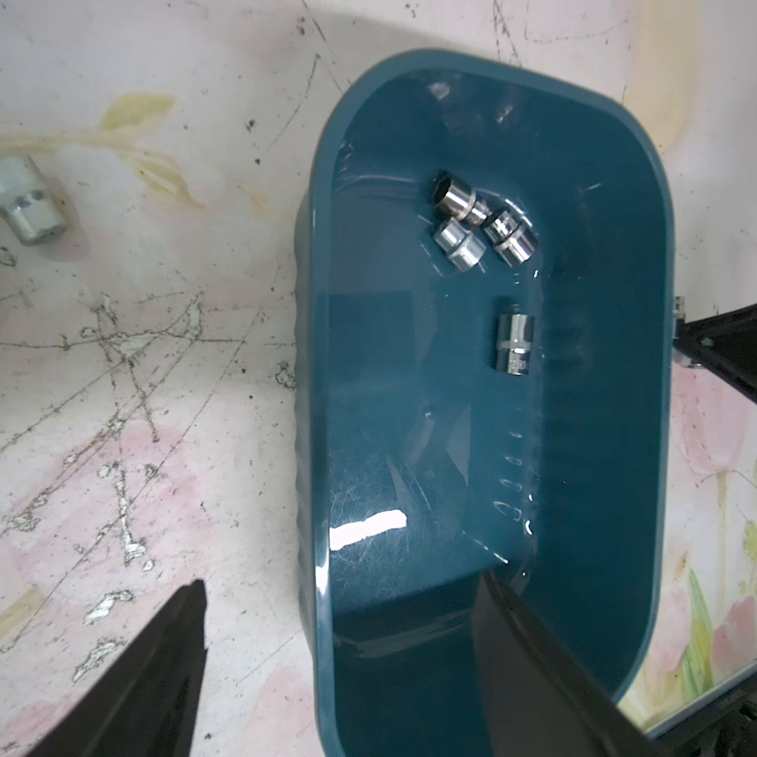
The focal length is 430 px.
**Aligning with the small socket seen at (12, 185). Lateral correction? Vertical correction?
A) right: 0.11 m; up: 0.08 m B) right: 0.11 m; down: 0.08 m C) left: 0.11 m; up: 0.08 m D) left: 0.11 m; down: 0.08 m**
C)

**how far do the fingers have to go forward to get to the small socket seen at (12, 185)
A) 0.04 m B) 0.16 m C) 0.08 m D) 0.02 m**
C)

